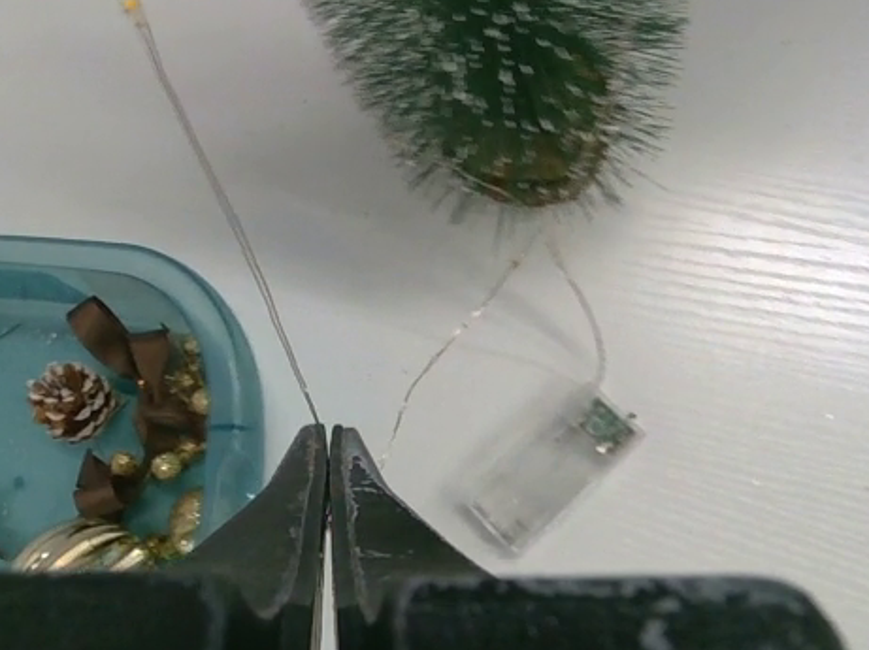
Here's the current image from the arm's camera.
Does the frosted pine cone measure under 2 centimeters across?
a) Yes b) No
b) No
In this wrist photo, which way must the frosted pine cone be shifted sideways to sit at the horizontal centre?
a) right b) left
a) right
